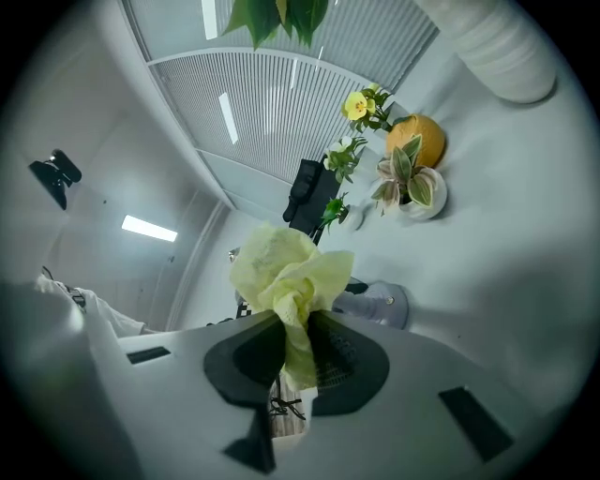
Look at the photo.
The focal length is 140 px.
Input: Estimate the real-world distance between point (x=291, y=168) and point (x=307, y=187). Report lengths in cm.
Output: 32.6 cm
Input: Given point (x=240, y=214) and point (x=188, y=228), return the one closer to the camera.
Output: Point (x=188, y=228)
Input: Work out how far point (x=382, y=126) is from the camera's viewpoint. Report lengths in cm.
Output: 15.9 cm
Input: Is point (x=208, y=137) nearer than 64 cm to the camera or not?
Output: No
Input: Guess how far point (x=291, y=168) is from the lens. Report lengths in cm.
Output: 119.7 cm
Input: Work out how far point (x=278, y=331) is from the camera's viewpoint. Report lengths in cm.
Output: 8.3 cm
Input: What is the distance between the camera and point (x=307, y=187)? Report lengths in cm.
Output: 104.0 cm
Input: Please give distance of point (x=188, y=228) from point (x=278, y=331). Report lengths in cm.
Output: 369.8 cm
